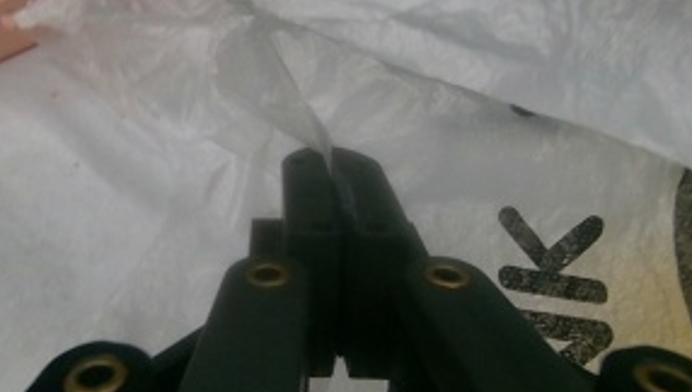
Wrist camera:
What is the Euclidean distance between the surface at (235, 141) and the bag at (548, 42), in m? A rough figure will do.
0.18m

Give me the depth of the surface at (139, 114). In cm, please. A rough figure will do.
24cm

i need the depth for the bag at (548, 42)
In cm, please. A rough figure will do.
29cm

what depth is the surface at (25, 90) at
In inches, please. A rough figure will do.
10in

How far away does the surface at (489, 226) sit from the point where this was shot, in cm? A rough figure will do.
20cm

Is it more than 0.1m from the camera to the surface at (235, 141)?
yes

